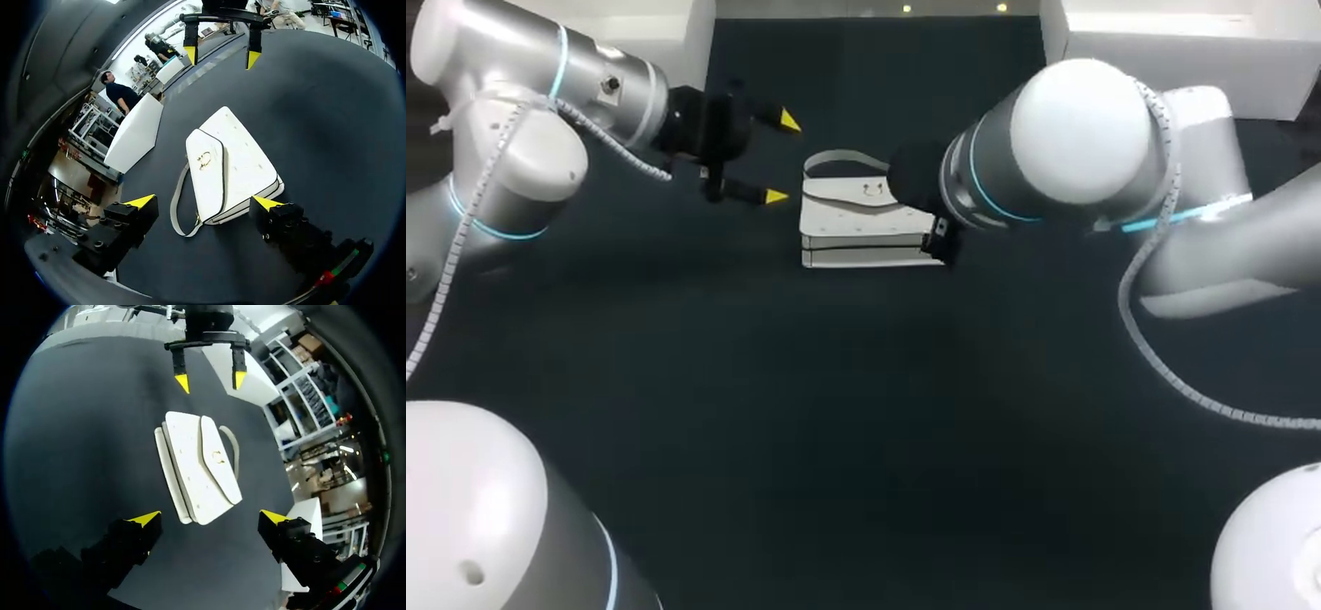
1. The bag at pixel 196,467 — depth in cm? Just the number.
22.1
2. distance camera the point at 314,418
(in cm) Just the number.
176.3
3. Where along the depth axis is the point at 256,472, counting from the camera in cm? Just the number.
43.3
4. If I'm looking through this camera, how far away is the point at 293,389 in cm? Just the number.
209.6
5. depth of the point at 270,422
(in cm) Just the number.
241.1
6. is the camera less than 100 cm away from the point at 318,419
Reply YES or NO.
NO
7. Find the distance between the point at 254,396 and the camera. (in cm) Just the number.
55.8
